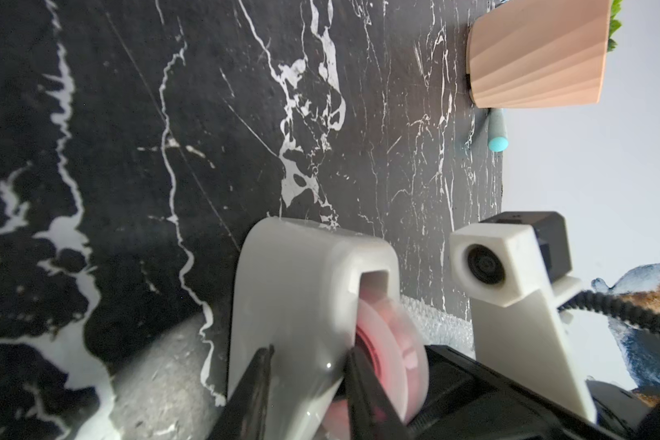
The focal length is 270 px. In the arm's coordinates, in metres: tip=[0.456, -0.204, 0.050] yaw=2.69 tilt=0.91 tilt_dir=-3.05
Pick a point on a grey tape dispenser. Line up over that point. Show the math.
Grey tape dispenser: pixel (308, 291)
Where the gripper would land: (309, 363)
Offset right in the image ≈ -0.004 m
Offset up in the image ≈ 0.026 m
Image right, in the arm's axes = (cos(yaw), sin(yaw)) = (cos(2.69), sin(2.69)) = (-0.900, 0.436)
Image up, in the arm's axes = (-sin(yaw), cos(yaw)) = (-0.436, -0.900)
Move = offset right * image right + offset up * image up = -0.004 * (-0.900, 0.436) + 0.026 * (-0.436, -0.900) = (-0.008, -0.025) m
New position = tip + move = (0.456, -0.204) + (-0.008, -0.025) = (0.448, -0.229) m
Distance to move = sqrt((-0.008)^2 + (-0.025)^2) = 0.026 m
Lined up to begin with (within 0.02 m)? 0.026 >= 0.02, so no
